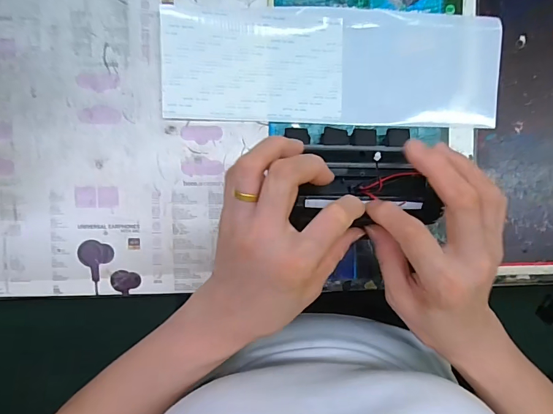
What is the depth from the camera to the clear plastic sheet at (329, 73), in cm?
35.0
